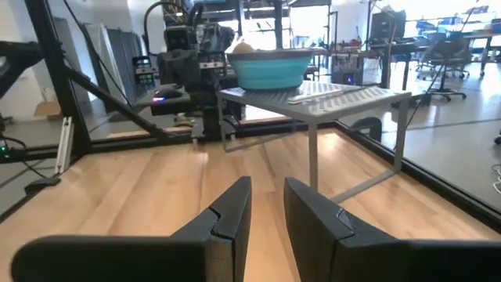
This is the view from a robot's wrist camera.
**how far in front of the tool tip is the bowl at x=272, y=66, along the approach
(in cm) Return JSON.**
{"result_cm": 39.6}

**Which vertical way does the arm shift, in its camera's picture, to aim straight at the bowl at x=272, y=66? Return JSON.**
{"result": "up"}

